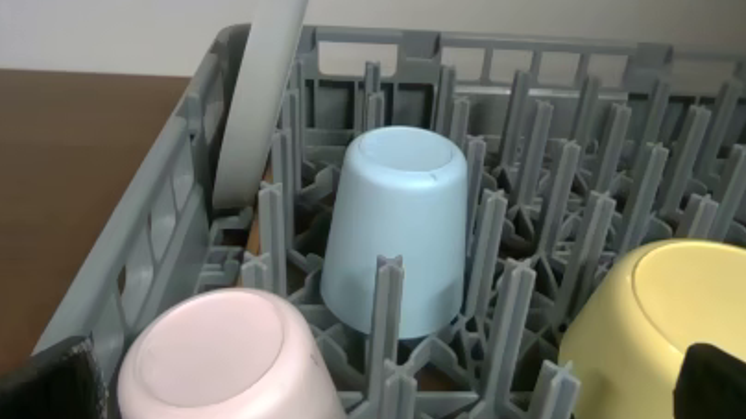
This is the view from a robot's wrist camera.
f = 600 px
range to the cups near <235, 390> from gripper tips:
90 mm
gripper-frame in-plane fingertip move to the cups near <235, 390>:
left by 43 mm and down by 60 mm
